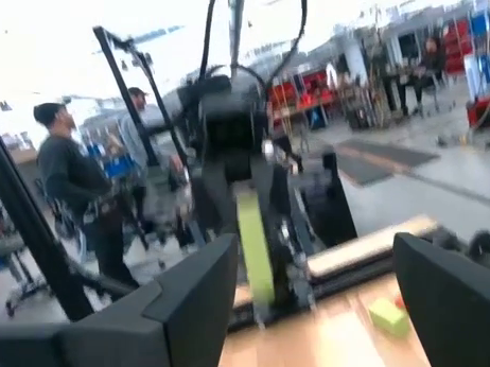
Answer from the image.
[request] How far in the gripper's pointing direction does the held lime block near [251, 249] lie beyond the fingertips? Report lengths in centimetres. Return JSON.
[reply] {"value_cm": 10.9}
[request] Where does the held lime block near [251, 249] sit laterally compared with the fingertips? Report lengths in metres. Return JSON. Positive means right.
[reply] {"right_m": -0.037}
